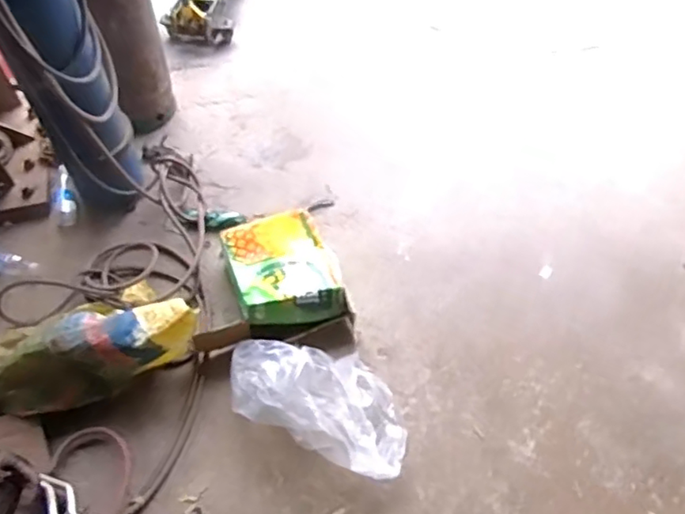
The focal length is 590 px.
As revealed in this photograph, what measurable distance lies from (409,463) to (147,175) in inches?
45.73

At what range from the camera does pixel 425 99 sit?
2246 mm

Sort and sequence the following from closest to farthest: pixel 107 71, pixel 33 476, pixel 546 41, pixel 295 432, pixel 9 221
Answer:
pixel 33 476 → pixel 295 432 → pixel 107 71 → pixel 9 221 → pixel 546 41

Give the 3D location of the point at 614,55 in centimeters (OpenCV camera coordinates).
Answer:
(109.0, -80.5, 236.4)

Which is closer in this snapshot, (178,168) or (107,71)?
(107,71)

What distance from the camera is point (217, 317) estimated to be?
5.370ft

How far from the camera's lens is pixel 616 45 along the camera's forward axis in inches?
93.95

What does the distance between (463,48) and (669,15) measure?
0.838 metres

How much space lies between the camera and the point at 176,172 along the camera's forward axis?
1819 millimetres

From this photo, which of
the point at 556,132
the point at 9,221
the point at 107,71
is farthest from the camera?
the point at 556,132

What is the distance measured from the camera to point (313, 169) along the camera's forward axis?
6.376ft

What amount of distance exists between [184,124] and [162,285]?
63.4 centimetres

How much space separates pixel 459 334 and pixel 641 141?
108.4 cm

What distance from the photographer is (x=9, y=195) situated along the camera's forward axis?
176.4cm

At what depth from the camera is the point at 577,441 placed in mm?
1457

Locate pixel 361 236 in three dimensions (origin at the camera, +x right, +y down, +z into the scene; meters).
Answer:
(0.057, -0.062, 1.818)

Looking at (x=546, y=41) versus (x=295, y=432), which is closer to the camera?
(x=295, y=432)

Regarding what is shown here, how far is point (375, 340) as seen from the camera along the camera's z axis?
5.334 feet

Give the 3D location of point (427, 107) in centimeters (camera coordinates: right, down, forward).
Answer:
(31.9, -55.9, 221.7)

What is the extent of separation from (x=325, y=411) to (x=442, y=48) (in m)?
1.712

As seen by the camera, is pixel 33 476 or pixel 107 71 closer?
pixel 33 476

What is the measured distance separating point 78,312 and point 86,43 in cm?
67.7

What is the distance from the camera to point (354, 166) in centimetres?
194.1
